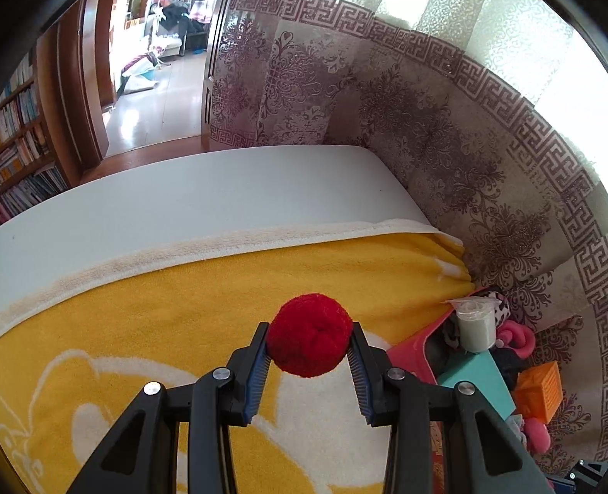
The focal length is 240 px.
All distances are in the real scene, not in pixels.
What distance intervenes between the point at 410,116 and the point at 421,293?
0.830 ft

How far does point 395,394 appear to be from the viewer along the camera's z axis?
2.59 inches

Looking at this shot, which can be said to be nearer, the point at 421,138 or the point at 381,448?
the point at 381,448

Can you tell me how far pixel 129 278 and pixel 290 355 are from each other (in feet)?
0.594

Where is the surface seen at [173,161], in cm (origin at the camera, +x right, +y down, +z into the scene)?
(-18.5, -12.4, 28.7)

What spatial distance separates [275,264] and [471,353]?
8.08 inches

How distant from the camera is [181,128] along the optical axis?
4.676ft

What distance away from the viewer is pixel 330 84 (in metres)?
0.280

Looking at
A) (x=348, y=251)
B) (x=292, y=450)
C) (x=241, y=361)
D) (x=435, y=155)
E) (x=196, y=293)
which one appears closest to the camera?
(x=241, y=361)

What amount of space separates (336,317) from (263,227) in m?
0.154

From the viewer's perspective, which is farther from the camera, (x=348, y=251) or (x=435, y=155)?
(x=435, y=155)

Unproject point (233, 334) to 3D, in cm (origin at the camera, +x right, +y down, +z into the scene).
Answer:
(-5.8, 7.1, 18.0)

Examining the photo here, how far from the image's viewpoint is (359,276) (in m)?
0.240

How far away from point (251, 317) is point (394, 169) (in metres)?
0.341

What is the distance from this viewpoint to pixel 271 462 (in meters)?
0.125

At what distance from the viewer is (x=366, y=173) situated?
1.208 feet

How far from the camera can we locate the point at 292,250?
23.4cm

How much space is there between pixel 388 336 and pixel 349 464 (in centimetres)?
12.9

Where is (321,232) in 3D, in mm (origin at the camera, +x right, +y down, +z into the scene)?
(18, -15, 244)

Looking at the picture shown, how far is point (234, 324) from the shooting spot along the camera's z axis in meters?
0.185

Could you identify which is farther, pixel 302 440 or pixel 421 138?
pixel 421 138

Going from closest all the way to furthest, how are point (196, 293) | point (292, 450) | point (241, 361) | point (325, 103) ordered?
point (241, 361) < point (292, 450) < point (196, 293) < point (325, 103)

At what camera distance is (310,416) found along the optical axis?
0.155m
